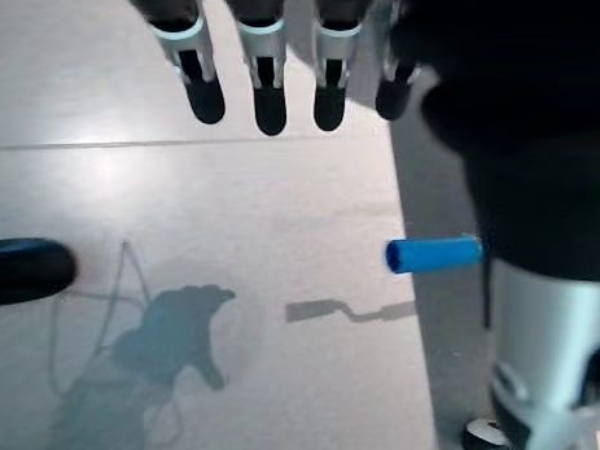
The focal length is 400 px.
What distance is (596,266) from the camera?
3.28 inches

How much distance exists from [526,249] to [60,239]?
51.1 centimetres

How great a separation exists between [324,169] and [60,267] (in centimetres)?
36.5

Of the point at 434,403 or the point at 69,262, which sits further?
the point at 434,403

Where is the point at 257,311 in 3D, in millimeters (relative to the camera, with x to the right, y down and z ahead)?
(-58, 118, 538)

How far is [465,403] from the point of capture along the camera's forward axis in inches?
24.45

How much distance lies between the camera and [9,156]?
18.85 inches

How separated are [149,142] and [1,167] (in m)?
0.159

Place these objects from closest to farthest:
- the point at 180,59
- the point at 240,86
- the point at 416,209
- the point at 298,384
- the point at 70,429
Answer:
the point at 180,59 → the point at 70,429 → the point at 298,384 → the point at 240,86 → the point at 416,209

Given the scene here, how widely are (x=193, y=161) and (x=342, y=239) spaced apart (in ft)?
0.769

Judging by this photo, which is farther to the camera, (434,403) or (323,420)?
(434,403)

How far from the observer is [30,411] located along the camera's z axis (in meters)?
0.438

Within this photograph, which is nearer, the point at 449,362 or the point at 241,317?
the point at 241,317

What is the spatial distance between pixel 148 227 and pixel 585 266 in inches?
19.59

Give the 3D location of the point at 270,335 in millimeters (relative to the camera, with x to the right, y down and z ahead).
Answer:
(-41, 150, 538)

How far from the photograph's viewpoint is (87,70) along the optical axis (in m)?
0.523

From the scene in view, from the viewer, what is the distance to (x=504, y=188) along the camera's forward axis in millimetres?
79

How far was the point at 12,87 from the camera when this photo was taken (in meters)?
0.490

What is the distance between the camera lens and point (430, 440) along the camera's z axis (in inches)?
23.16

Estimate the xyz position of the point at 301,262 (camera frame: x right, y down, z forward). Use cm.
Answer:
(0.1, 5.5, 57.4)

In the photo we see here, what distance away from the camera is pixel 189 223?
0.532 m

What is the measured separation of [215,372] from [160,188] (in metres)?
0.245

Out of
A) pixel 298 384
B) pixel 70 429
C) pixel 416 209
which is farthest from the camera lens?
pixel 416 209
